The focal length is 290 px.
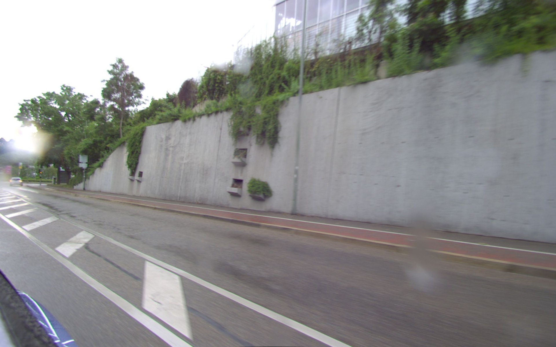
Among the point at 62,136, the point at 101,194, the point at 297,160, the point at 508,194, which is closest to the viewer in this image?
the point at 508,194

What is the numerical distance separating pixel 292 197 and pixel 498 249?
6351 millimetres

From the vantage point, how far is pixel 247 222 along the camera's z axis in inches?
484

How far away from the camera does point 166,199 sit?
18538 mm

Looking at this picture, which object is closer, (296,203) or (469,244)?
(469,244)

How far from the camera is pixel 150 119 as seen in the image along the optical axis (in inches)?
1288

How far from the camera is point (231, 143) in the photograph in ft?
45.9

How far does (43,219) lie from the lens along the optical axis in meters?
13.1

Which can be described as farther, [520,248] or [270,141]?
[270,141]

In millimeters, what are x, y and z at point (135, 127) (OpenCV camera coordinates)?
(-15528, -4966, 32357)

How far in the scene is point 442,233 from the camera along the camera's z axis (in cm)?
738

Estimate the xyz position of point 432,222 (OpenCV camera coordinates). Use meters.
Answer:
(4.16, 1.27, 7.56)

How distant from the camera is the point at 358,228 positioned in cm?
896

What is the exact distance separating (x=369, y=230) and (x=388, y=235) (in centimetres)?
57

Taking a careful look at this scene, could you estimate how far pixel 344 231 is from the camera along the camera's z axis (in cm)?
928

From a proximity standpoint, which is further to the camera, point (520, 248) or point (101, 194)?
point (101, 194)

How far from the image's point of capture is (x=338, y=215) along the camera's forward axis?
9504mm

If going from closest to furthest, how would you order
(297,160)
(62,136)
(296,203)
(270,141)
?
1. (296,203)
2. (297,160)
3. (270,141)
4. (62,136)

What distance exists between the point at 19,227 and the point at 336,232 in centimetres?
1137

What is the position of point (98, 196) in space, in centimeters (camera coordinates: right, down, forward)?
(-1804, 242, 2979)

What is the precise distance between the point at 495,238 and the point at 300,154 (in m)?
6.05

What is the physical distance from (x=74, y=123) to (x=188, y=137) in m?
34.0

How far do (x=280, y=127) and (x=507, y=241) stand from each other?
8.19 m
